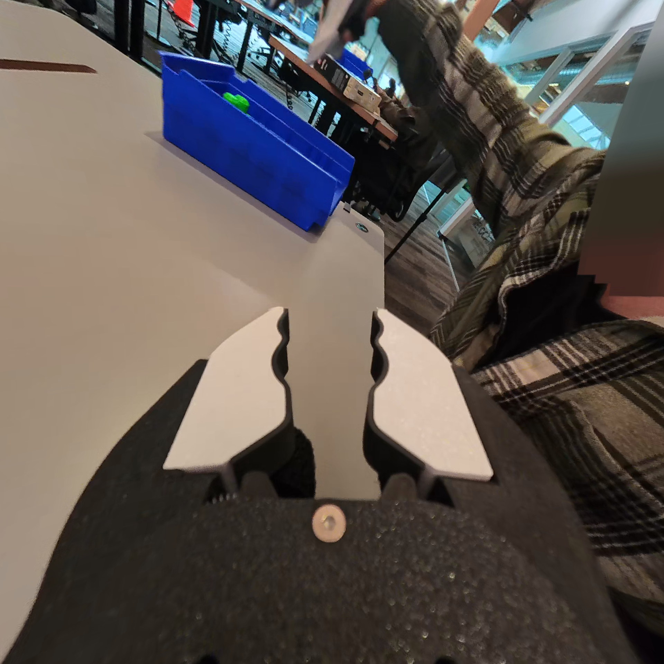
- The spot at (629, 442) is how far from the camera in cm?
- ~20.5 cm
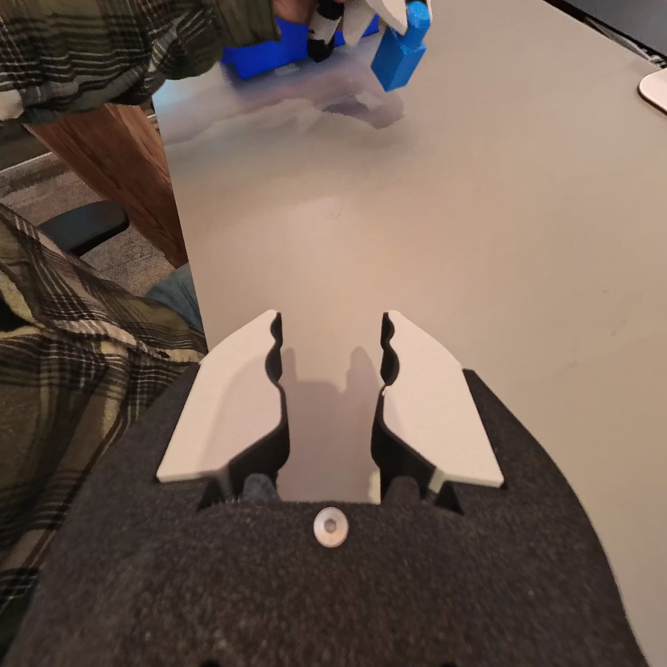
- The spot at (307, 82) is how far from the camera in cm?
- ~39.9 cm
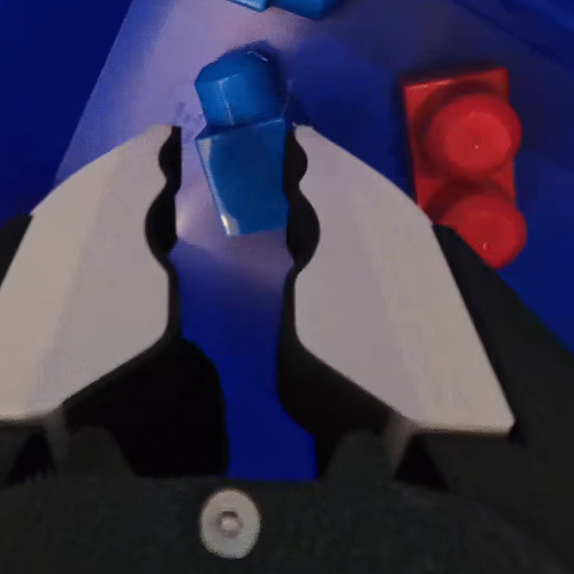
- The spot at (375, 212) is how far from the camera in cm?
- ~9.8 cm
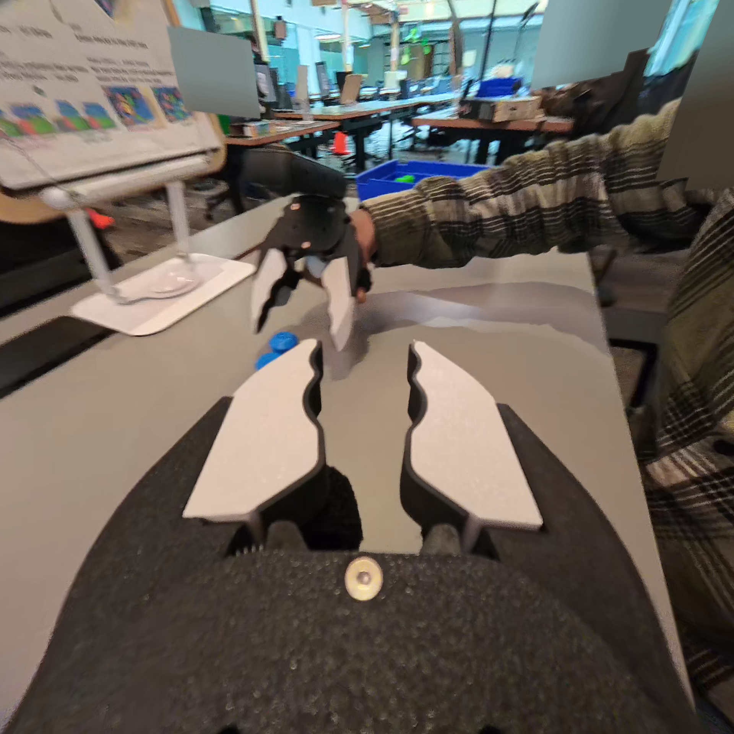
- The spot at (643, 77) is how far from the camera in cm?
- ~142.5 cm
